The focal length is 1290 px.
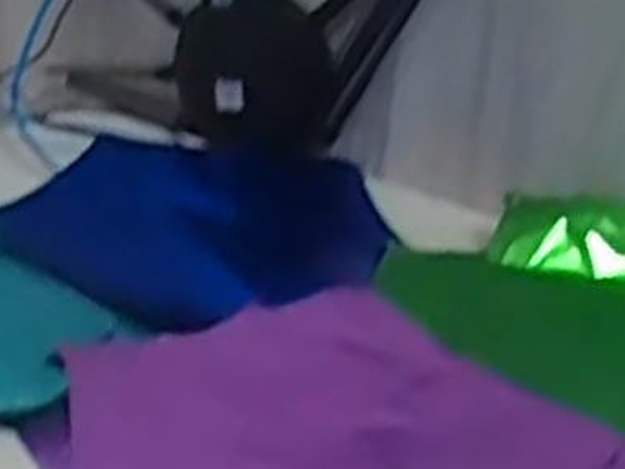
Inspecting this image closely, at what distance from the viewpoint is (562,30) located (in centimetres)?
104.0

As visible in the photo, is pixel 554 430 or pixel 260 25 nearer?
pixel 554 430

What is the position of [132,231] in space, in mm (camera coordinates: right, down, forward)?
(-103, -2, 740)

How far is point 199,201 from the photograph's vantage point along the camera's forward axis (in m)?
0.796

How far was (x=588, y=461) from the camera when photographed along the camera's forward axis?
1.878 feet

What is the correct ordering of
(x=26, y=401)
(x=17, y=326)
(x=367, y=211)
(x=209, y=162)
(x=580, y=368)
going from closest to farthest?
(x=26, y=401) < (x=17, y=326) < (x=580, y=368) < (x=367, y=211) < (x=209, y=162)

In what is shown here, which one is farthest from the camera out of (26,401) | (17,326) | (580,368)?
(580,368)

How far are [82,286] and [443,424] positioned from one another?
0.210 metres

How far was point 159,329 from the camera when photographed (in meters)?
0.652

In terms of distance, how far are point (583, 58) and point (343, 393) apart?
53.6 cm

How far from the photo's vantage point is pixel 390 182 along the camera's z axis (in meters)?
0.844

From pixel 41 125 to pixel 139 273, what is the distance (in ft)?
0.661

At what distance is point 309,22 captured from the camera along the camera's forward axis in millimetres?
847

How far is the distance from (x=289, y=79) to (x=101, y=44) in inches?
7.02

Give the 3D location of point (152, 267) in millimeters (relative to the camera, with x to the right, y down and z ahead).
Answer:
(-87, 18, 698)

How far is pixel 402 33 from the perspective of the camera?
32.24 inches

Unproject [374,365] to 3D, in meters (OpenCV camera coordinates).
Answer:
(0.029, 0.062, 0.624)

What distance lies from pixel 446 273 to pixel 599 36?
371 mm

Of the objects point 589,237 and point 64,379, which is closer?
point 64,379

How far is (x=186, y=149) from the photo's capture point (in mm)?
910

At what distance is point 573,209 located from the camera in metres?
0.754

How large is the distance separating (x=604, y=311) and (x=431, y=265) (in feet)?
0.319
